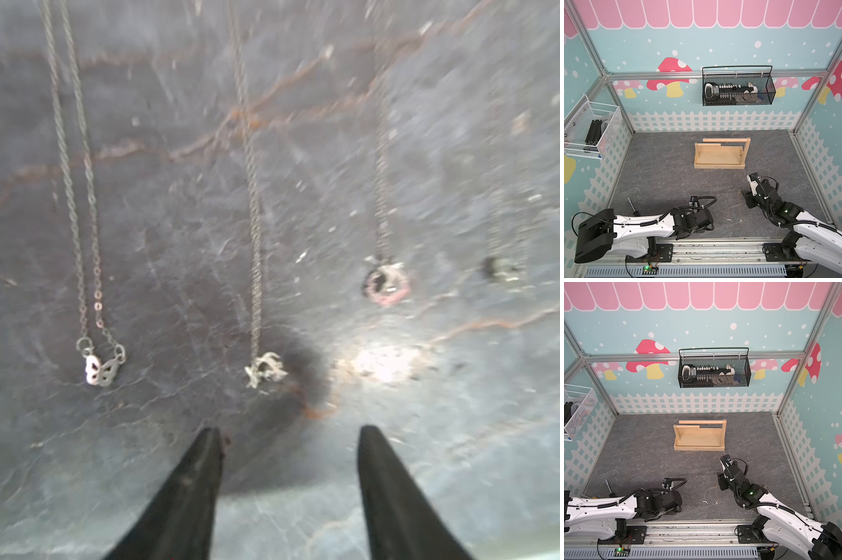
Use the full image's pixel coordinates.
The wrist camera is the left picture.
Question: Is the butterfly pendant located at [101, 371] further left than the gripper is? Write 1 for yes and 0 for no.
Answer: 1

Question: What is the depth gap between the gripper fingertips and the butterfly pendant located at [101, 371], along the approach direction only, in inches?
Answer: 0.7 in more.

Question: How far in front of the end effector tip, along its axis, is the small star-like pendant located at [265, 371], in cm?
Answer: Something like 2.4 cm.

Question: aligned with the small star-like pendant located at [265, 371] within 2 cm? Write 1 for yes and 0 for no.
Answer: 1

